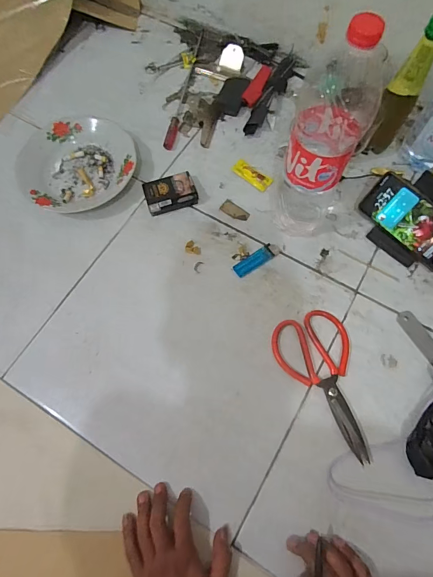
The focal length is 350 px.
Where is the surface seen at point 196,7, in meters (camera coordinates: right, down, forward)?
(-0.045, -0.620, 0.763)

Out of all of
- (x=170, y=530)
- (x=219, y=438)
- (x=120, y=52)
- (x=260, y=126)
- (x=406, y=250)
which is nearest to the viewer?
(x=170, y=530)

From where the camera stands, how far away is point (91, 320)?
0.553m

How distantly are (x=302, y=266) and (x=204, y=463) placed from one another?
336 mm

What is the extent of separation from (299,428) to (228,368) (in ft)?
0.428

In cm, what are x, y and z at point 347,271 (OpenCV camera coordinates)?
(21.6, -2.8, 57.3)

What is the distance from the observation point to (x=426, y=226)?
53.9cm

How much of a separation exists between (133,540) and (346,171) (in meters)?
0.673

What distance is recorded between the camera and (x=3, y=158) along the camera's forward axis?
0.608 m

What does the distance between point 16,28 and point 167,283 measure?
0.658 m

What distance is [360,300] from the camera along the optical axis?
0.554 m

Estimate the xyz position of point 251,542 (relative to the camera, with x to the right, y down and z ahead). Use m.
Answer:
(0.045, 0.327, 0.444)

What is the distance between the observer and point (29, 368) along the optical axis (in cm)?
52.8

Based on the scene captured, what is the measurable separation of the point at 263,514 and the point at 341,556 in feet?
0.329

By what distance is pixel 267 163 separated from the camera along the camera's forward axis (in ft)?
2.119

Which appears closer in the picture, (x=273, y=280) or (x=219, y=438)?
(x=219, y=438)

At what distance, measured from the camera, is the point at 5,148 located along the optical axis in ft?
2.023

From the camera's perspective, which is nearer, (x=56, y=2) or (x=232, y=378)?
(x=232, y=378)

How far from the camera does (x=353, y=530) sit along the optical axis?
0.444 metres

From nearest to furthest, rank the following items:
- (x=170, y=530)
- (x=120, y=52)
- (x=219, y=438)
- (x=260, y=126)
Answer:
(x=170, y=530)
(x=219, y=438)
(x=260, y=126)
(x=120, y=52)

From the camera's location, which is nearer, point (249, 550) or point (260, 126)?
point (249, 550)

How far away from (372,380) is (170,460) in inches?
12.33

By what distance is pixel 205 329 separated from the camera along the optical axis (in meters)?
0.539
